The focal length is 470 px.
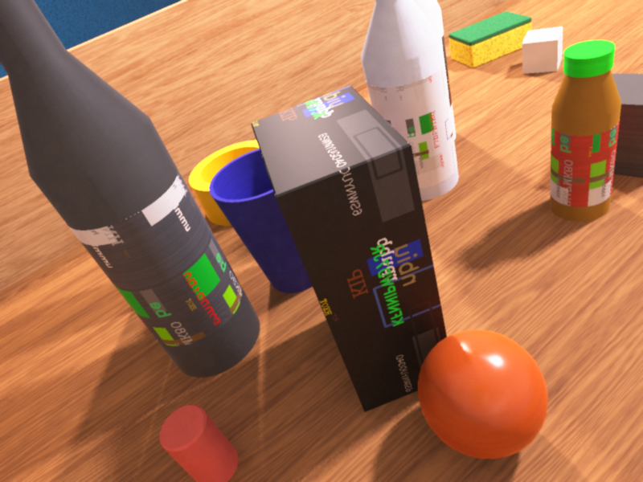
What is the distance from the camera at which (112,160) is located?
258 mm

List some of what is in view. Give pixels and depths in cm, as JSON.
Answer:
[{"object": "box", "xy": [358, 236], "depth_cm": 22.3}, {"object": "cylinder", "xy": [198, 445], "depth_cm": 26.7}, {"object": "ball", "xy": [482, 394], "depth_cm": 22.6}, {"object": "bottle", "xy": [584, 132], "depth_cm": 33.2}]

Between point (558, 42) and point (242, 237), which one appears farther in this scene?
point (558, 42)

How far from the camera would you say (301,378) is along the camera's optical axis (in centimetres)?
33.9

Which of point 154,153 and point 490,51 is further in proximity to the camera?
point 490,51

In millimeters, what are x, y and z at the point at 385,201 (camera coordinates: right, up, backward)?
(29, 18, -216)

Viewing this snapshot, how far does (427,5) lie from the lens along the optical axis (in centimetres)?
44.0

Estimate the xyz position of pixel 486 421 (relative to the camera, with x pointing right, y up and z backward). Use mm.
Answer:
(79, -86, -225)

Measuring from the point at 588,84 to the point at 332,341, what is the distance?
25.3 centimetres

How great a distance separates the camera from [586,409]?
0.27m

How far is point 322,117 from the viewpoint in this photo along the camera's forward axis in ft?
0.82

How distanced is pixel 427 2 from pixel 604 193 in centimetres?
23.4

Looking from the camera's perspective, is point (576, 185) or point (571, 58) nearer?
point (571, 58)

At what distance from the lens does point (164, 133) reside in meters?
0.75

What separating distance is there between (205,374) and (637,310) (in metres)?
0.31

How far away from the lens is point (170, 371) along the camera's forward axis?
380mm

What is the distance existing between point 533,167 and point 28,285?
568mm

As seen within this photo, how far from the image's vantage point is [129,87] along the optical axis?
69.7 centimetres
